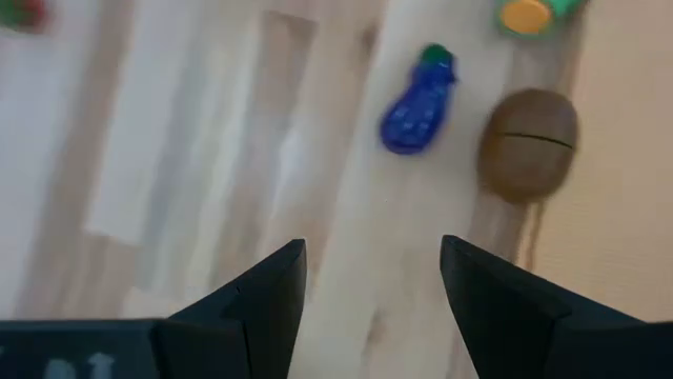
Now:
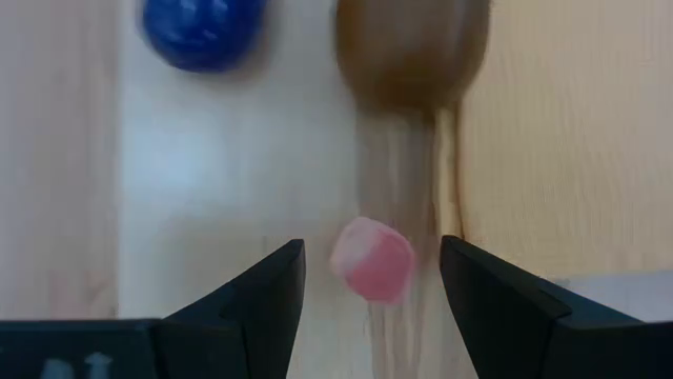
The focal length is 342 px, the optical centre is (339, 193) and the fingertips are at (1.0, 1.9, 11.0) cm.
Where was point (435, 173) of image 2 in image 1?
[519, 237]
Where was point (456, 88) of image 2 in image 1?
[544, 195]
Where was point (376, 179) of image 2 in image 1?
[481, 233]
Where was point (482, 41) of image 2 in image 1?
[564, 174]
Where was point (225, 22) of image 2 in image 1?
[423, 133]
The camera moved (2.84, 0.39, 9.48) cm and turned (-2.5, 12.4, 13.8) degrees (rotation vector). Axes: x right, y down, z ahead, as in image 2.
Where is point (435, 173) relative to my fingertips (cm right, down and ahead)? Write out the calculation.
Match in image 1: (519, 237)
Lens distortion: small
With the camera's turn undone = (519, 237) rotated by (2.5, -12.4, -13.8) degrees = (436, 187)
Disparity in y = 187 - 173 = 14 px
Pixels from centre = 187 - 193 = -6 px
Depth = (focal length * move down - pixels from centre * move ahead) / disparity = (342 * 0.39 - (-6) * 9.48) / 14 = (133.38 - (-56.88)) / 14 = 190.26 / 14 = 13.6 cm
Right of the camera = (x - centre x) * depth / focal length = (435 - 339) * 13.6 / 342 = 3.8 cm
Down from the camera = (y - centre y) * depth / focal length = (173 - 193) * 13.6 / 342 = -0.8 cm
From the fingertips = (right, down, depth) - fingertips = (3.8, -0.8, 13.6) - (1.0, 1.9, 11.0) = (2.8, -2.7, 2.6) cm
Between the fingers? no
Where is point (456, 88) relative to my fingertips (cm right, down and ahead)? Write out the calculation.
Match in image 1: (544, 195)
Lens distortion: small
With the camera's turn undone = (544, 195) rotated by (2.5, -12.4, -13.8) degrees = (448, 145)
Disparity in y = 145 - 88 = 57 px
Pixels from centre = 145 - 193 = -48 px
Depth = (focal length * move down - pixels from centre * move ahead) / disparity = (342 * 0.39 - (-48) * 9.48) / 57 = (133.38 - (-455.04)) / 57 = 588.42 / 57 = 10.3 cm
Right of the camera = (x - centre x) * depth / focal length = (456 - 339) * 10.3 / 342 = 3.5 cm
Down from the camera = (y - centre y) * depth / focal length = (88 - 193) * 10.3 / 342 = -3.2 cm
From the fingertips = (right, down, depth) - fingertips = (3.5, -3.2, 10.3) - (1.0, 1.9, 11.0) = (2.5, -5.1, -0.7) cm
Between the fingers? no
